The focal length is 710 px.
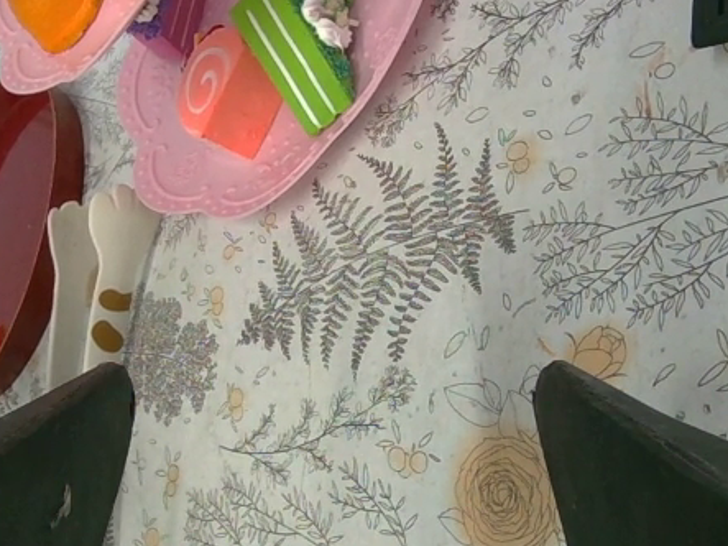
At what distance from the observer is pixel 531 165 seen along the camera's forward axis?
0.26 metres

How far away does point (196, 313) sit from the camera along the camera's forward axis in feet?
1.26

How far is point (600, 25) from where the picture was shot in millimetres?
258

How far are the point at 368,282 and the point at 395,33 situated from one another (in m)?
0.11

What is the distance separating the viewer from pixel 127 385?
5.74 inches

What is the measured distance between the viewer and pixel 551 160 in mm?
259

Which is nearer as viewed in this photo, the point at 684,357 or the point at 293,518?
the point at 684,357

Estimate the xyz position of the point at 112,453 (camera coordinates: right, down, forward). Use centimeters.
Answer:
(-4.9, 3.5, 13.4)

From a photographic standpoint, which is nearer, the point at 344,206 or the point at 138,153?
the point at 344,206

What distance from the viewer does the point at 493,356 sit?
0.839 ft

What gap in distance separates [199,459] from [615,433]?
28.4 cm

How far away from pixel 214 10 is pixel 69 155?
163mm

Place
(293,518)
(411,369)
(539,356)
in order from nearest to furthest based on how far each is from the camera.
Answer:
(539,356), (411,369), (293,518)

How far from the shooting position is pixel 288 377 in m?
0.33

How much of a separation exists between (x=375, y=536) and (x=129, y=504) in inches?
7.12

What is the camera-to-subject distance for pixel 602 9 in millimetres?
259

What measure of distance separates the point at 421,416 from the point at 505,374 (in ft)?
0.13

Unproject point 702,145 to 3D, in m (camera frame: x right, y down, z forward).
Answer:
(0.104, -0.039, 0.223)

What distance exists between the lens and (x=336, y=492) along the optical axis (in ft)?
0.95

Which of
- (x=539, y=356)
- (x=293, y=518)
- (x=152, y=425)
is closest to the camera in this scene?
(x=539, y=356)

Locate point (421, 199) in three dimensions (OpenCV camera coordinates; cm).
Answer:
(2.3, -3.0, 29.5)

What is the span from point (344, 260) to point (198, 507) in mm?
145

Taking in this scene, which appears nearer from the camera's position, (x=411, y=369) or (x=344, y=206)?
(x=411, y=369)
